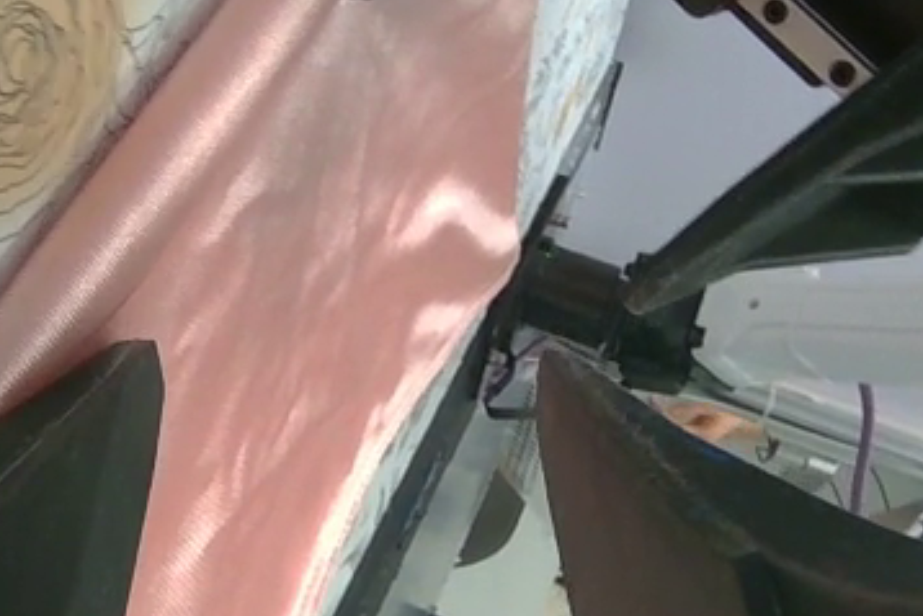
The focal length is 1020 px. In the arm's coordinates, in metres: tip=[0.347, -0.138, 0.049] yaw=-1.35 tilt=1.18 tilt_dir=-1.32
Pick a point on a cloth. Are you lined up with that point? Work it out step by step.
Cloth: pixel (297, 222)
Spot straight below the gripper: (156, 302)
Offset right in the image: about 0.049 m
Offset up in the image: about -0.030 m (measured in the arm's xy plane; from this camera angle, the point appears above the landing spot)
Image right, in the arm's axes = (cos(yaw), sin(yaw)) = (cos(-1.35), sin(-1.35)) = (0.219, -0.976)
Image up, in the arm's axes = (-sin(yaw), cos(yaw)) = (0.976, 0.219)
Move = offset right * image right + offset up * image up = 0.049 * (0.219, -0.976) + (-0.030) * (0.976, 0.219) = (-0.019, -0.054) m
Target = tip + move = (0.347, -0.138) + (-0.019, -0.054) = (0.328, -0.192) m
Distance to move = sqrt((-0.019)^2 + (-0.054)^2) = 0.057 m
Lined up (within 0.02 m)? 0.057 >= 0.02, so no
